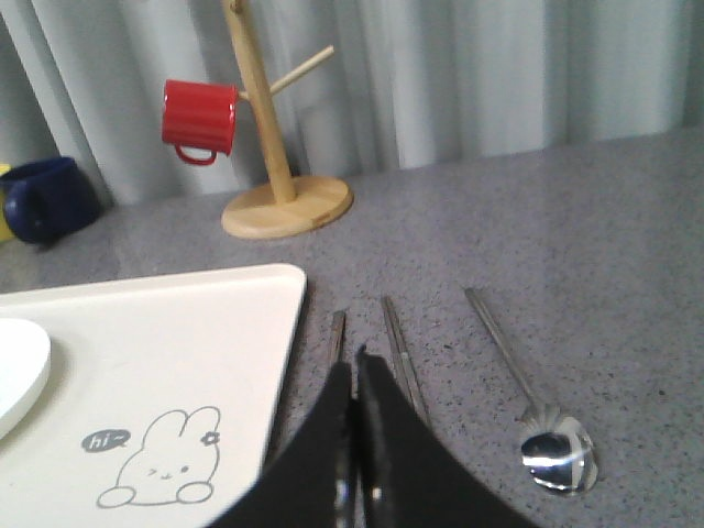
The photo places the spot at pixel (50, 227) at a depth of six hundred forty millimetres.
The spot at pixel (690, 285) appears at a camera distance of three hundred eighty-seven millimetres.
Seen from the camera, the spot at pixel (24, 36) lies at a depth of six hundred thirty-seven millimetres.
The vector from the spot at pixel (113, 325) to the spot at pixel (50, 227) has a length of two hundred fifty-one millimetres.
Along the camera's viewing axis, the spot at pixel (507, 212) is five hundred twenty-six millimetres out.
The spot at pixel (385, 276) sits four hundred sixty-one millimetres from the camera.
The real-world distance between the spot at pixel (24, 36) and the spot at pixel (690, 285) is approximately seven hundred twenty-two millimetres.
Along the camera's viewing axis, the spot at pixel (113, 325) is four hundred sixty-one millimetres out.
